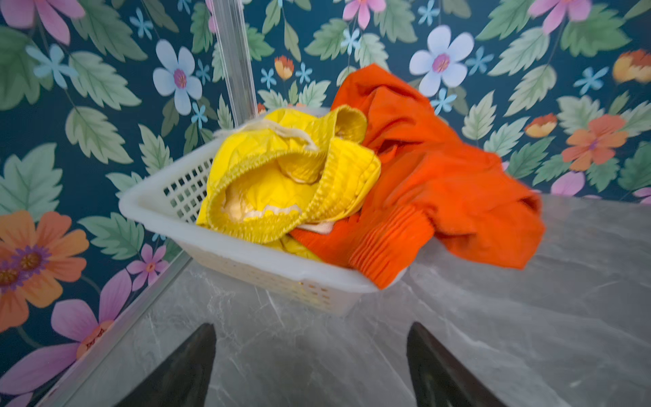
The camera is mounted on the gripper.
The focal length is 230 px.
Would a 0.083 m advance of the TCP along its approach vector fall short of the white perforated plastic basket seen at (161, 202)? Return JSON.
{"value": true}
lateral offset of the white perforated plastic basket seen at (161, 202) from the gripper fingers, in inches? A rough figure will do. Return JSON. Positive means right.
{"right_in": -6}
